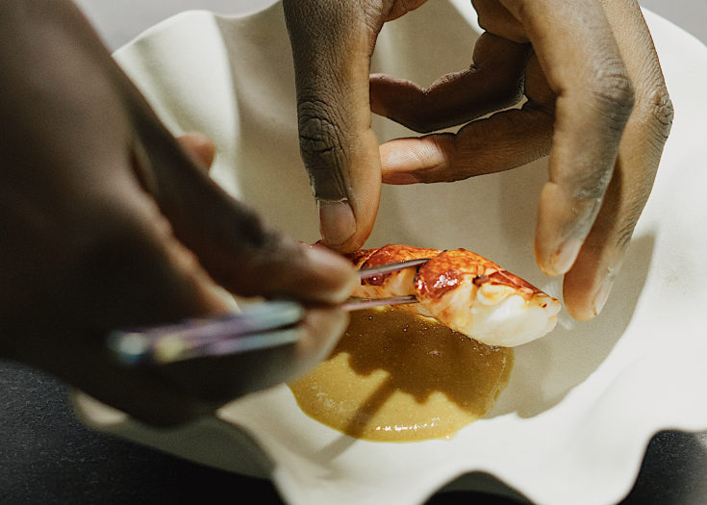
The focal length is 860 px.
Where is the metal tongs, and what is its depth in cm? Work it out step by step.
Position in the image: (235, 327)
Edges: (116, 356), (425, 261)
Apparent size = √((425 − 116)² + (356 − 261)²) = 323 px
True size ≈ 8.5 cm
Distance = focal length × true size / apparent size = 860 × 8.5 / 323 = 22.6 cm
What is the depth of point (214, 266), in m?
0.254
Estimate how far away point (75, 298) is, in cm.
22.9
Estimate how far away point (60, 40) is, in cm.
23.8
